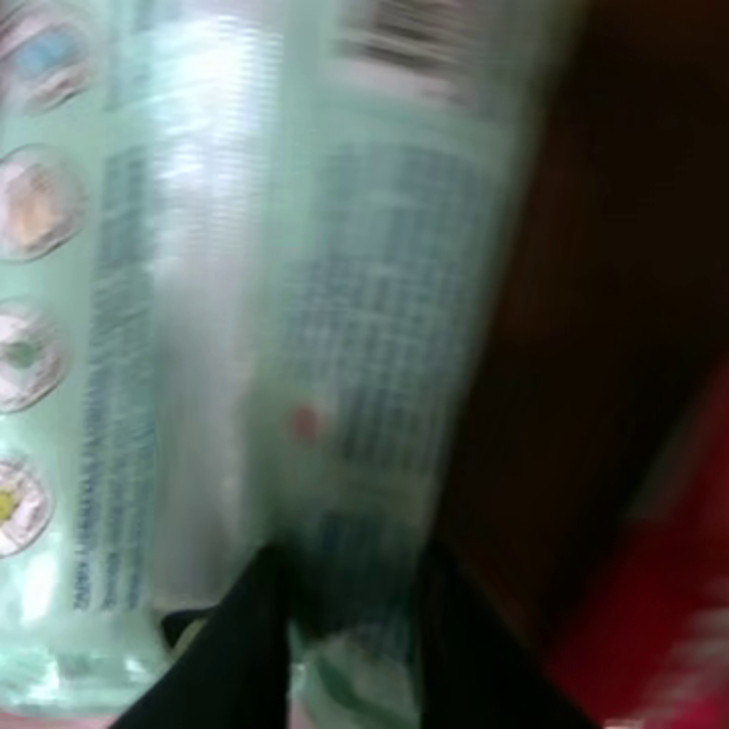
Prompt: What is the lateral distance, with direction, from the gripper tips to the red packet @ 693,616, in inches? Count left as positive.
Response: -2

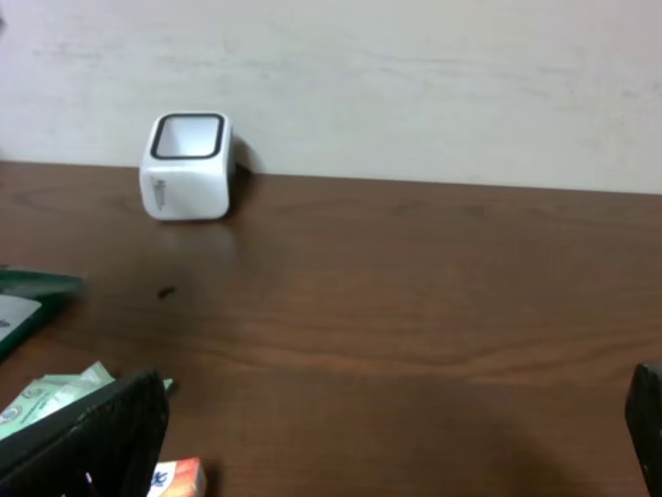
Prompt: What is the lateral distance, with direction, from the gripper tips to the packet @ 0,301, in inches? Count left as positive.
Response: +12

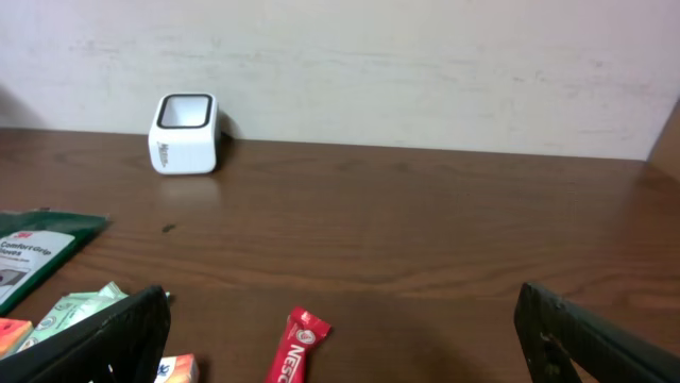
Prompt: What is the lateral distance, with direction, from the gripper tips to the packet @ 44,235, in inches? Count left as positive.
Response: +12

